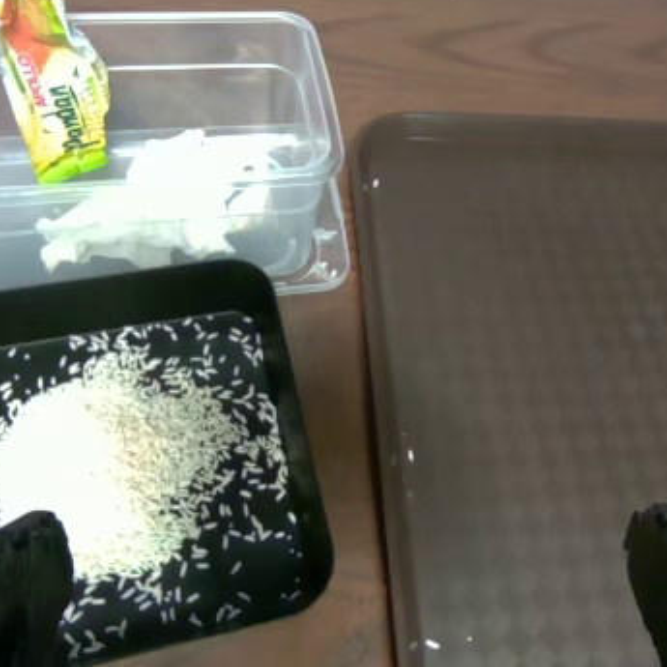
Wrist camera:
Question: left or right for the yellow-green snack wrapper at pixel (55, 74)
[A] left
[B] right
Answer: A

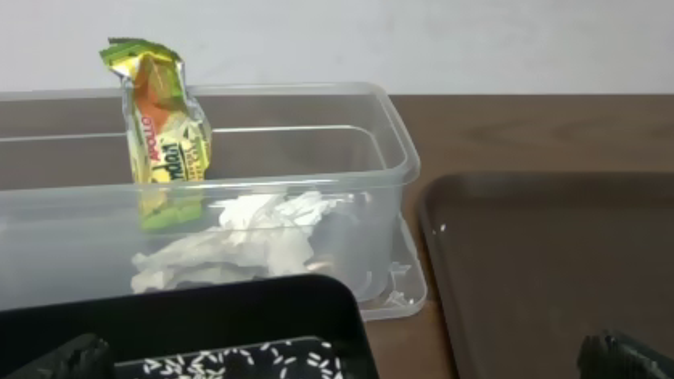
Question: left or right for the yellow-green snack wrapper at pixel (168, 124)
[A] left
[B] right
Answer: A

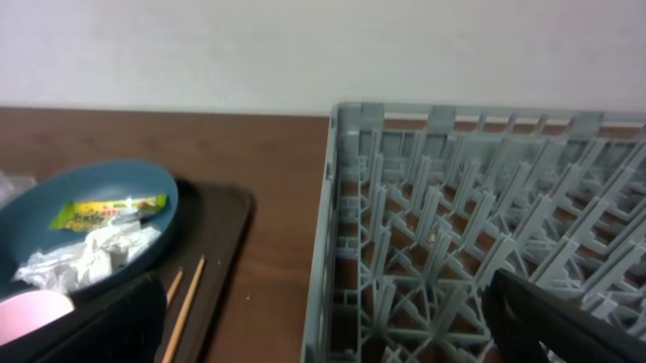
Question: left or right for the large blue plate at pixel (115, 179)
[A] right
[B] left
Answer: B

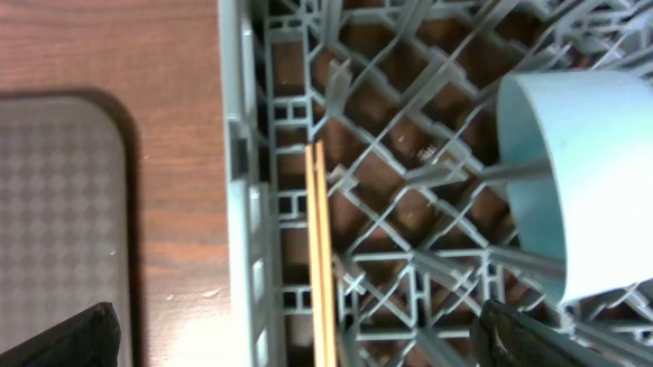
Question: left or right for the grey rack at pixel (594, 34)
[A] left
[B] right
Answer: B

